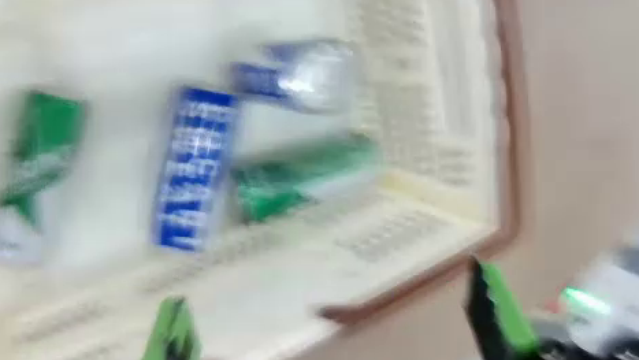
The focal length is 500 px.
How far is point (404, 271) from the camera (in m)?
0.318
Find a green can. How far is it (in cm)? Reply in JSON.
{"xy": [34, 167], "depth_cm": 34.2}
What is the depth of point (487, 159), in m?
0.325
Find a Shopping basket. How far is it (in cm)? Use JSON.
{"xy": [468, 78], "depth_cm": 31.9}
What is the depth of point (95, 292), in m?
0.390
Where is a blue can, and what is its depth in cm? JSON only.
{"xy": [196, 167], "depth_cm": 38.7}
